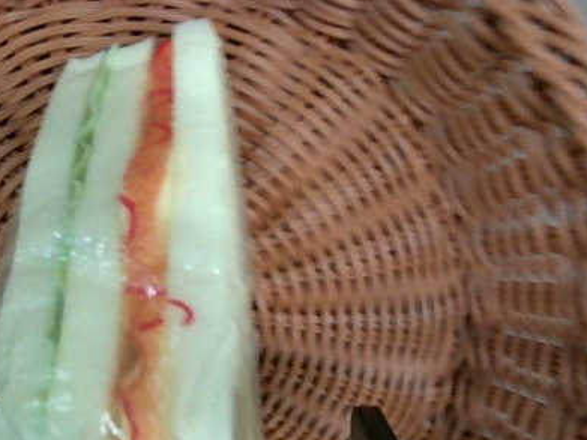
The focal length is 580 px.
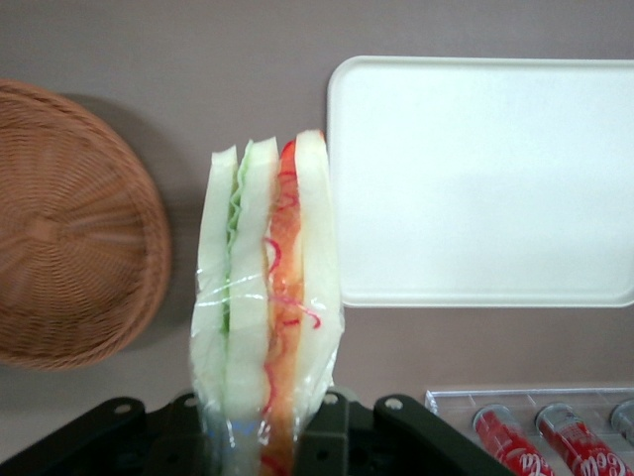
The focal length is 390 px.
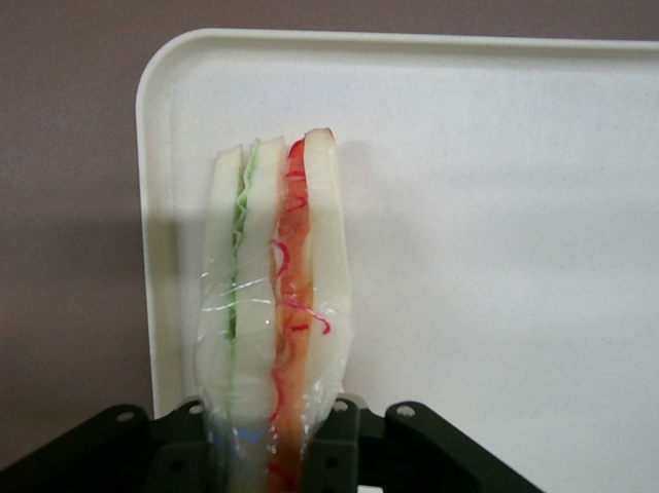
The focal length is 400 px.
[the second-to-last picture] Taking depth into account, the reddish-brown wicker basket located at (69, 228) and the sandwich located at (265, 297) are 0.386 meters apart.
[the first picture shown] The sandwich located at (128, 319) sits 0.111 meters from the camera.
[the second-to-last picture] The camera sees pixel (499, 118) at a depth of 0.394 meters.
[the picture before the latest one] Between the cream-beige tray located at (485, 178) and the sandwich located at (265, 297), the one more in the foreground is the sandwich.
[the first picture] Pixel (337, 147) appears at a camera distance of 0.189 meters.
